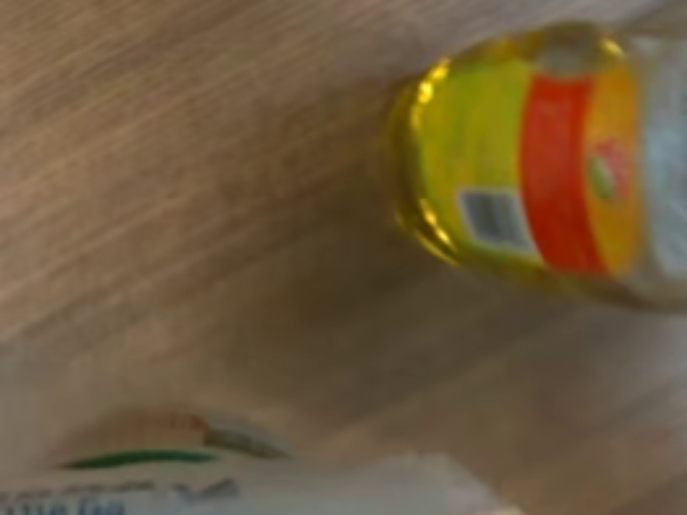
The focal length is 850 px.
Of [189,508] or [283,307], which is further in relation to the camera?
[283,307]

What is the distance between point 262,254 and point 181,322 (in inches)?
1.29

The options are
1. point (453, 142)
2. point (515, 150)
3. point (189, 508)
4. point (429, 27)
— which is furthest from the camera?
point (429, 27)

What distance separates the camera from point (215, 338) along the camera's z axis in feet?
0.87

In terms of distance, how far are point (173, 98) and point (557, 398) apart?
6.42 inches

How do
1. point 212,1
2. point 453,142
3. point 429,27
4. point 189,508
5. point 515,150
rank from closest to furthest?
point 189,508 → point 515,150 → point 453,142 → point 212,1 → point 429,27

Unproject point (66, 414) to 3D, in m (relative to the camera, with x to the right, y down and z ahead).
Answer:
(-0.086, 0.049, 0.252)

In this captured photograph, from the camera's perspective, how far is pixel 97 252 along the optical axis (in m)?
0.25

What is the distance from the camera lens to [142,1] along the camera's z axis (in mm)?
246

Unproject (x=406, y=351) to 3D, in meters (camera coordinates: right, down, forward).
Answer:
(0.019, 0.031, 0.284)

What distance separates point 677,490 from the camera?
12.74 inches

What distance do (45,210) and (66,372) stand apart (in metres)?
0.05

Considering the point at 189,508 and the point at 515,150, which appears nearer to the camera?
the point at 189,508

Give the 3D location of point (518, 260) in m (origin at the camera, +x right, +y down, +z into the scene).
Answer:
(0.040, 0.001, 0.214)

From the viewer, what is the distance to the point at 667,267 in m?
0.17

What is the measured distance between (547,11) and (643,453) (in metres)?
0.15

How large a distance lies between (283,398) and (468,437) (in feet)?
0.22

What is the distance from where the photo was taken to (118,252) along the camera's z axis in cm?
25.1

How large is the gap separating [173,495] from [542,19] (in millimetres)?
253

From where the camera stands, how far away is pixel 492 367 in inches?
11.60

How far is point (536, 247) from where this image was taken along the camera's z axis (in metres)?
0.20

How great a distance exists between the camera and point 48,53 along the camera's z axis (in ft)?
0.78
